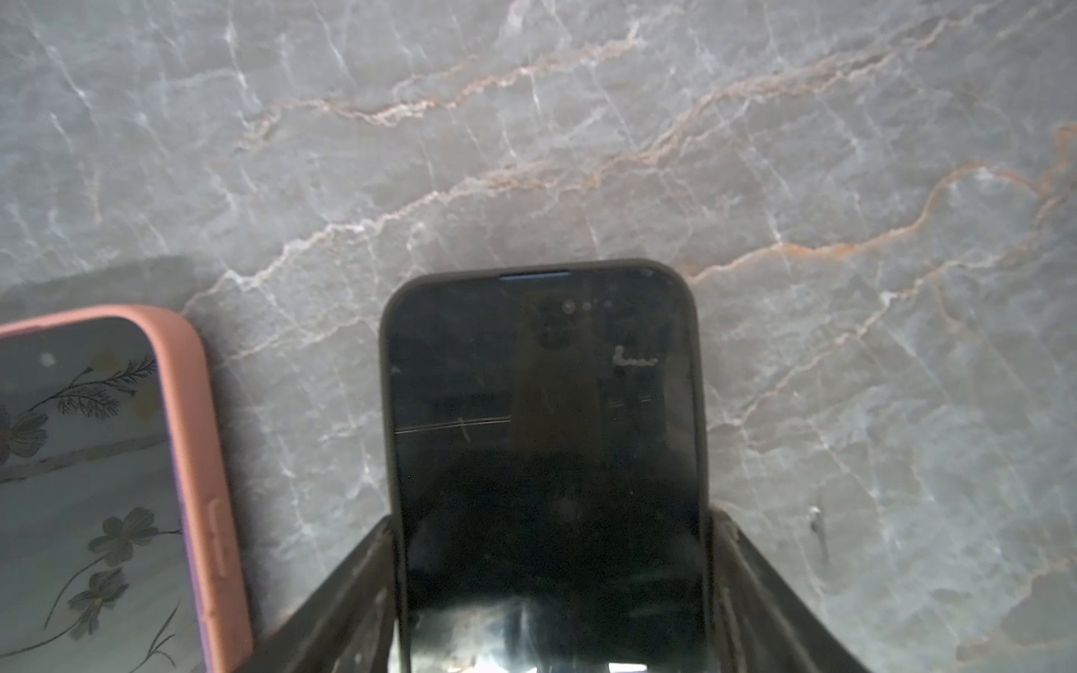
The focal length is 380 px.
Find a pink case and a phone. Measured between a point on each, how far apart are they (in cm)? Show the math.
Pink case: at (170, 332), depth ≈ 9.0 cm
Phone: at (547, 428), depth ≈ 8.8 cm
Gap in the image plane ≈ 9.2 cm
Depth gap = 9.0 - 8.8 = 0.2 cm
Straight-line distance = sqrt(gap in the image plane^2 + depth gap^2) = sqrt(9.2^2 + 0.2^2) = 9.2 cm
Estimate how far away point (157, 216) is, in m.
0.102
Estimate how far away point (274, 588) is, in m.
0.098
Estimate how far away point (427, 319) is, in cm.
8.8
